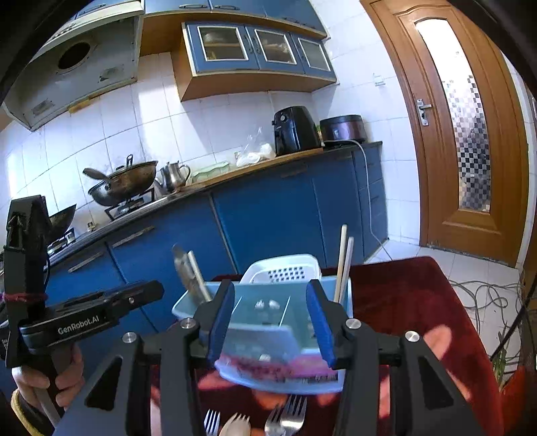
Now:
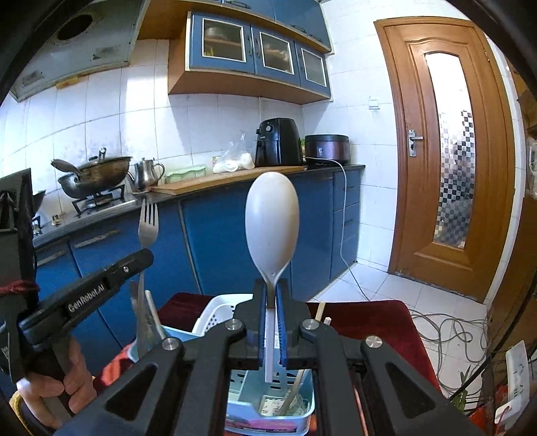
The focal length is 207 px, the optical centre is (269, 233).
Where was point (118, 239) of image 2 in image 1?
[154, 234]
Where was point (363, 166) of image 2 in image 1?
[380, 142]
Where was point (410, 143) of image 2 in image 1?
[420, 112]
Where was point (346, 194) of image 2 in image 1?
[368, 171]
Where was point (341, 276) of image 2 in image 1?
[374, 253]
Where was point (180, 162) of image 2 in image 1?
[203, 161]
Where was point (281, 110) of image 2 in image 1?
[292, 100]
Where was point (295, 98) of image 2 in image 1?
[303, 87]
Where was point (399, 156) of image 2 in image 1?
[412, 127]
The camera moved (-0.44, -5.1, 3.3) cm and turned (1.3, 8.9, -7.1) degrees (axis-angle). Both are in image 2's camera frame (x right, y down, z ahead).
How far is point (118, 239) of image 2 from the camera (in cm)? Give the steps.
Match in image 1: (154, 234)
Lens distortion: too large to triangulate
Depth ≈ 47.6 cm
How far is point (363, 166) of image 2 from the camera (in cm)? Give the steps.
Match in image 1: (380, 142)
Lens distortion: too large to triangulate
Depth ≈ 128.9 cm
